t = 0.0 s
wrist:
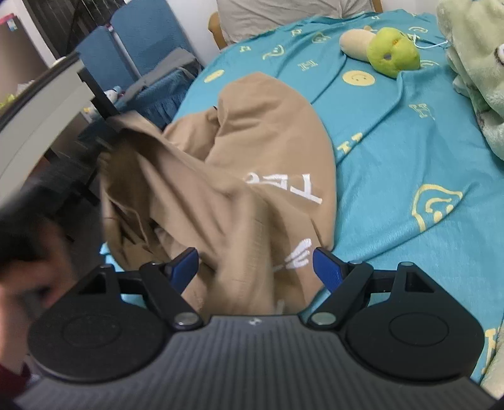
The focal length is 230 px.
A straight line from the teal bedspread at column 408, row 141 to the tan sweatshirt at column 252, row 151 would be 8 inches long.
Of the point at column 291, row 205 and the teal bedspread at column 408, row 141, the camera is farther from the teal bedspread at column 408, row 141.
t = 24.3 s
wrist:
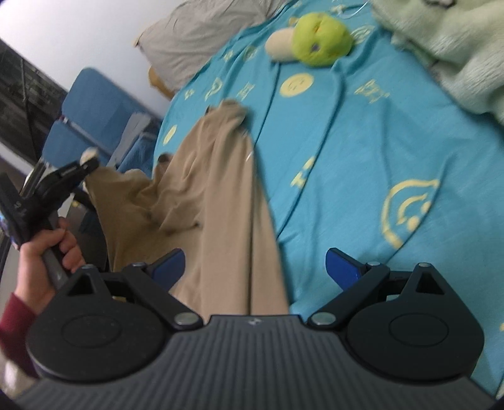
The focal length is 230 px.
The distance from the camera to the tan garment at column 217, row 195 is 12 inches.
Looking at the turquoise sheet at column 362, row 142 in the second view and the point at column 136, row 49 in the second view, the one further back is the point at column 136, row 49 in the second view.
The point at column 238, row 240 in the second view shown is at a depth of 10 inches.
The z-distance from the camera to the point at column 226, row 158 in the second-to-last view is 12 inches.
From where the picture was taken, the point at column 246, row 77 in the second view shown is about 21 inches away.
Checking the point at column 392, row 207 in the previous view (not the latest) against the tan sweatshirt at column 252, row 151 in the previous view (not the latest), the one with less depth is the point at column 392, row 207 in the previous view (not the latest).
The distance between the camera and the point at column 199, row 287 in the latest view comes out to 11 inches.
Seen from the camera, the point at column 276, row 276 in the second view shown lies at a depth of 9 inches.
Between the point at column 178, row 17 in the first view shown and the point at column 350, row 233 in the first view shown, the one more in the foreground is the point at column 350, row 233 in the first view shown.
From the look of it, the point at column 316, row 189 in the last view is 10 inches from the camera.
